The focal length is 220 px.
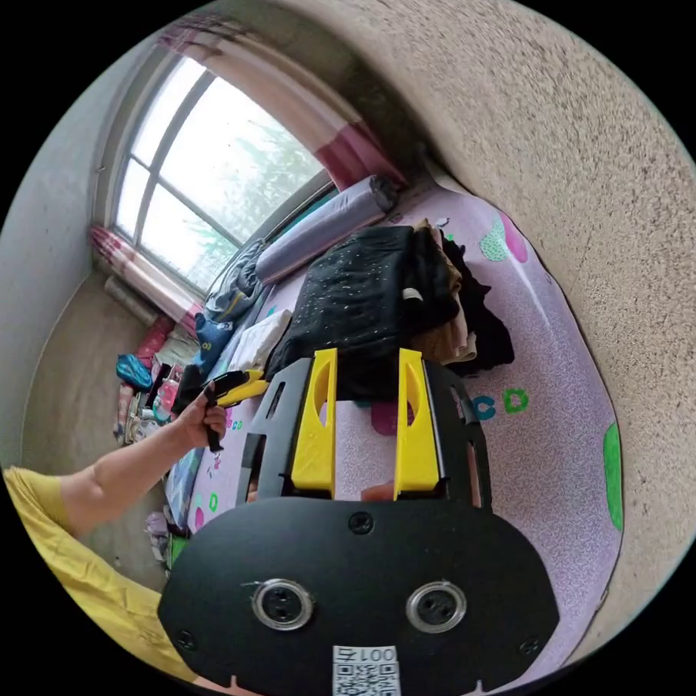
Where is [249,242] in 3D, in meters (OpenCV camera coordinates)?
(-0.912, -0.966, 1.734)

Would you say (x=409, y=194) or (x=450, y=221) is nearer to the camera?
(x=450, y=221)

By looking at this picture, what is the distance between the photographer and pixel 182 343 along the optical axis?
2361 millimetres

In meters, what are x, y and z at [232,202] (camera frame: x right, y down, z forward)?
(-1.017, -1.265, 1.494)

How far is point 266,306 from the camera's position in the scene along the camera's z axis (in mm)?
1362

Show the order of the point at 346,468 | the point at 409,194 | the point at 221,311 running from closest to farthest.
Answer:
the point at 346,468, the point at 409,194, the point at 221,311

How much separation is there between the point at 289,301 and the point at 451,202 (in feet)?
2.928

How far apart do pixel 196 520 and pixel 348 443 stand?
37.57 inches

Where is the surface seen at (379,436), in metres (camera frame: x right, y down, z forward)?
(0.062, 0.179, 0.409)

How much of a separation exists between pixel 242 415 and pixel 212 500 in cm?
39.8

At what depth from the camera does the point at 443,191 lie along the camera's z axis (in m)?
0.749

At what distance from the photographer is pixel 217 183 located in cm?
134.0

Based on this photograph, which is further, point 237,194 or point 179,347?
point 179,347

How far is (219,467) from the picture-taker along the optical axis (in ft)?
2.456

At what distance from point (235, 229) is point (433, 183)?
5.671 ft

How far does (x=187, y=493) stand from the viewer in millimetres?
802

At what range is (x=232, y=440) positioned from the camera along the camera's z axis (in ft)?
2.537

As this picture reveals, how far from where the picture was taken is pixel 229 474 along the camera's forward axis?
26.62 inches

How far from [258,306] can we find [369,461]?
128.9cm

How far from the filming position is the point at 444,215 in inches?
25.21

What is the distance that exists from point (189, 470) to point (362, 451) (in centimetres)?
106.5

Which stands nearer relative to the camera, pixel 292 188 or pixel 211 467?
pixel 211 467

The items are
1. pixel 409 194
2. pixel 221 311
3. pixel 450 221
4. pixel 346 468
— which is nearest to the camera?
pixel 346 468
